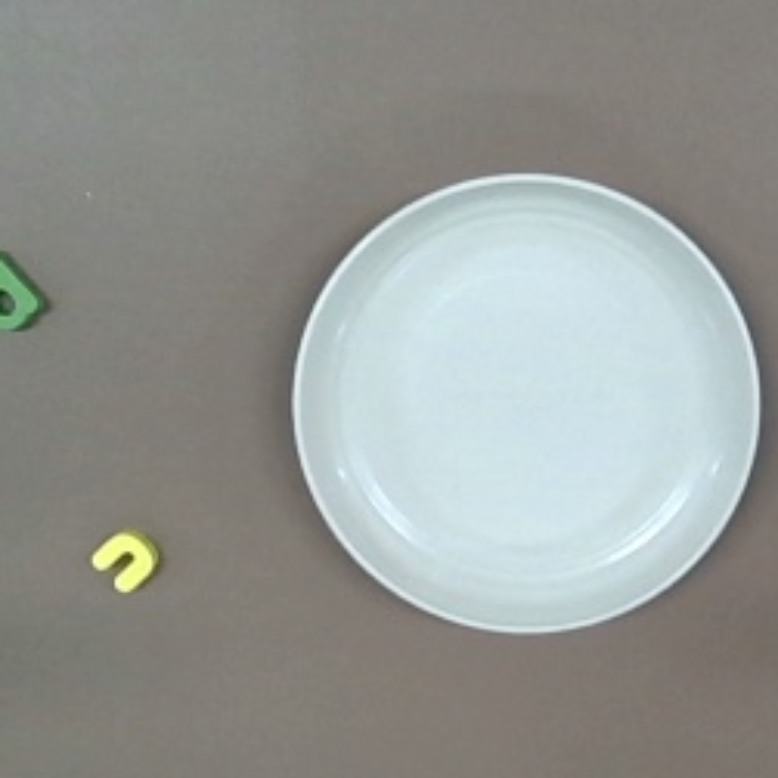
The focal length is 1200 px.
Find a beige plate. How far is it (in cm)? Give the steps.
Pixel: (525, 404)
Endpoints: (292, 404), (760, 404)
Span in pixels = 760 − 292 = 468 px
Physical span ≈ 19.9 cm
Distance = focal length × physical span ÷ span in pixels = 1200 × 19.9 ÷ 468 = 51.0 cm
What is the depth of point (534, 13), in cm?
49.4
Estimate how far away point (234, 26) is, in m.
0.49
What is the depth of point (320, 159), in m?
0.51
